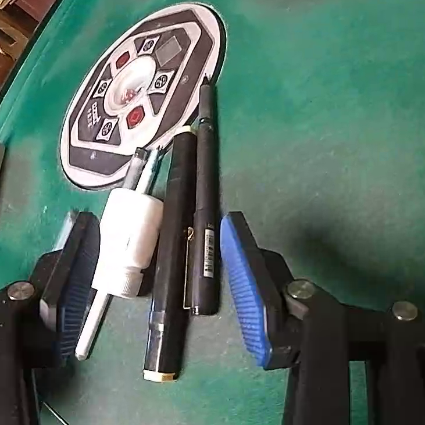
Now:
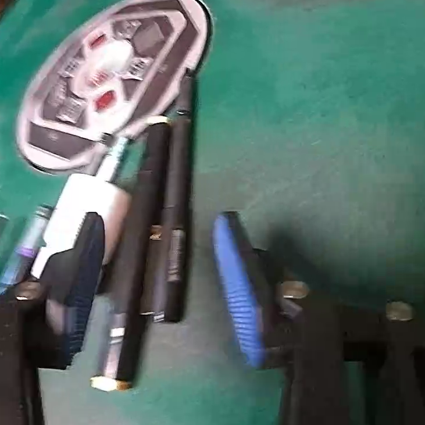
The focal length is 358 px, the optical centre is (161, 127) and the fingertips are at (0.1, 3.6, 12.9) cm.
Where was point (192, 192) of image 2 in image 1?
[220, 194]
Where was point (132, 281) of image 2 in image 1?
[170, 280]
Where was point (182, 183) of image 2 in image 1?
[210, 186]
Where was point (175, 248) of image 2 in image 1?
[207, 247]
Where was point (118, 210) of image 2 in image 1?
[153, 218]
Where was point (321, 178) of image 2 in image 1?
[335, 169]
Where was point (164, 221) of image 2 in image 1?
[196, 222]
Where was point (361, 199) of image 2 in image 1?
[374, 185]
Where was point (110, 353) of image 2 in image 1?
[156, 347]
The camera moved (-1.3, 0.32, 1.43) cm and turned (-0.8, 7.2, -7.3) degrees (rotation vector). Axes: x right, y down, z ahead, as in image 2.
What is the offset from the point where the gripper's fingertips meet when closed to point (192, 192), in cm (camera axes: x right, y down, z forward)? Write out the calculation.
Same point in image 1: (220, 194)
Lens distortion: small
Corrected for the turn = (220, 194) rotated by (0.8, -7.2, 7.3) degrees = (166, 192)
Parallax in x = 166 - 192 = -26 px
Pixels from centre = 166 - 161 = 5 px
Depth = (focal length * move right - pixels from centre * move ahead) / parallax = (358 * (-1.3) - 5 * 1.43) / (-26) = (-465.4 - 7.15) / (-26) = -472.55 / (-26) = 18.2 cm
Right of the camera = (x - centre x) * depth / focal length = (192 - 161) * 18.2 / 358 = 1.6 cm
Down from the camera = (y - centre y) * depth / focal length = (192 - 127) * 18.2 / 358 = 3.3 cm
From the fingertips = (right, down, depth) - fingertips = (1.6, 3.3, 18.2) - (0.1, 3.6, 12.9) = (1.5, -0.3, 5.3) cm
Is that point where the fingertips would close? no
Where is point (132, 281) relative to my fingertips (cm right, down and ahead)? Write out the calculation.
Same point in image 1: (170, 280)
Lens distortion: large, but it mostly cancels out here
Corrected for the turn = (170, 280) rotated by (0.8, -7.2, 7.3) degrees = (106, 272)
Parallax in x = 106 - 132 = -26 px
Pixels from centre = 106 - 161 = -55 px
Depth = (focal length * move right - pixels from centre * move ahead) / parallax = (358 * (-1.3) - (-55) * 1.43) / (-26) = (-465.4 - (-78.65)) / (-26) = -386.75 / (-26) = 14.9 cm
Right of the camera ≈ -1.3 cm
Down from the camera ≈ 6.8 cm
From the fingertips = (right, down, depth) - fingertips = (-1.3, 6.8, 14.9) - (0.1, 3.6, 12.9) = (-1.4, 3.2, 2.0) cm
Is that point where the fingertips would close? no
